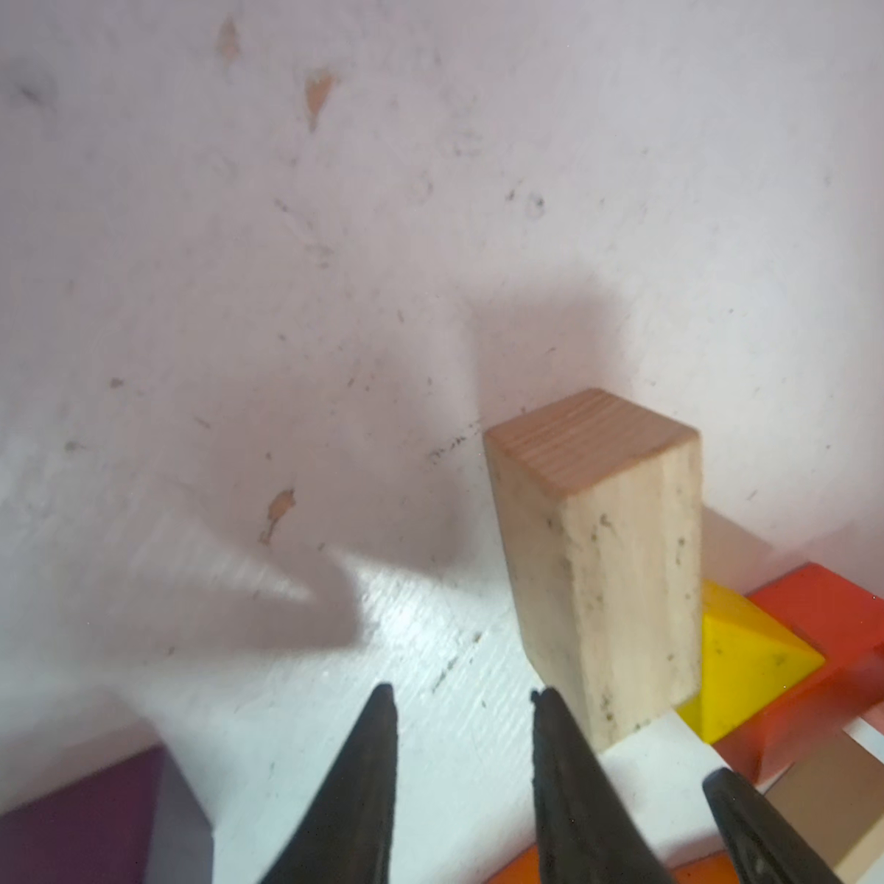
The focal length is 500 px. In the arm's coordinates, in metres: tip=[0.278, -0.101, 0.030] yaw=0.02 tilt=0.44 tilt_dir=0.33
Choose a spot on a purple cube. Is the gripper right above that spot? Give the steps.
Purple cube: pixel (80, 819)
Spot straight below the gripper: (424, 646)
Gap right in the image ~ -0.064 m
Gap up in the image ~ -0.006 m
Image right, in the arm's axes = (cos(yaw), sin(yaw)) = (cos(0.02), sin(0.02)) = (1.000, 0.020)
Image up, in the arm's axes = (-sin(yaw), cos(yaw)) = (-0.020, 1.000)
Move = gap right * image right + gap up * image up = -0.064 * (1.000, 0.020) + (-0.006) * (-0.020, 1.000) = (-0.064, -0.007) m
Target = tip + move = (0.278, -0.101) + (-0.064, -0.007) = (0.214, -0.108) m
Length of the move = sqrt((-0.064)**2 + (-0.007)**2) = 0.064 m
Lined up (within 0.02 m)? 0.064 >= 0.02, so no
